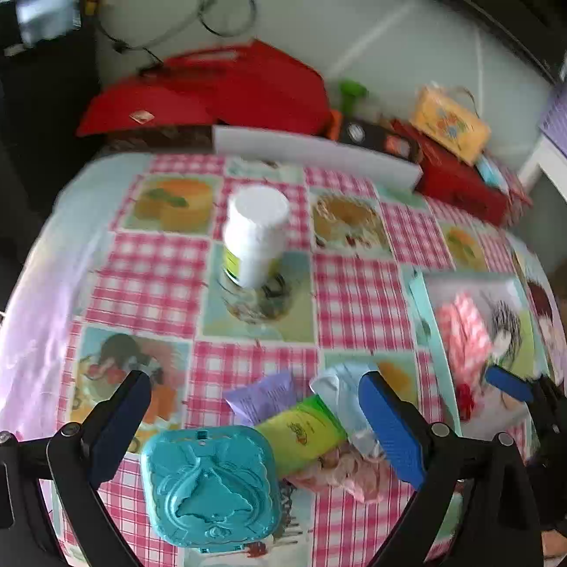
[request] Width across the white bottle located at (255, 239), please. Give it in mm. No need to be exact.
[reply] 57
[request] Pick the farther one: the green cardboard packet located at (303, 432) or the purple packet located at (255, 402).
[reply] purple packet
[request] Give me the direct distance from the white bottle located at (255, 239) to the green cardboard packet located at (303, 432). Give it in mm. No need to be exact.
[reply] 159
